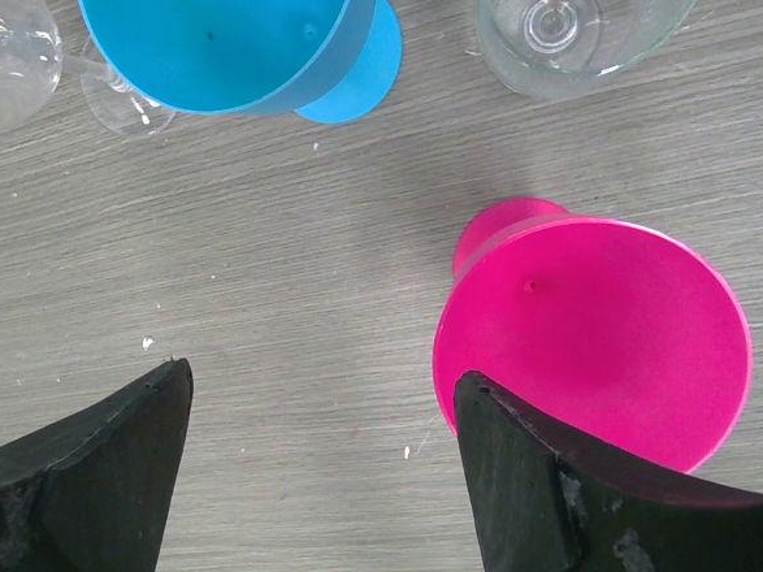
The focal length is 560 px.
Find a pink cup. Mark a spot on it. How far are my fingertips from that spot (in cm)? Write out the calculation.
Where the fingertips would meet: pixel (319, 377), depth: about 14.9 cm
Pink cup: pixel (593, 315), depth: about 16.0 cm
Ahead = object depth - fingertip depth = 16.0 - 14.9 = 1.1 cm
Right of the fingertips: about 7.8 cm
Down from the fingertips: about -1.6 cm
Total distance = sqrt(ahead^2 + right^2 + down^2) = sqrt(1.1^2 + 7.8^2 + (-1.6)^2) = 8.0 cm
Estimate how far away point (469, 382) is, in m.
0.13
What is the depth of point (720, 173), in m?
0.28
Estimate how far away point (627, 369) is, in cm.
16.2
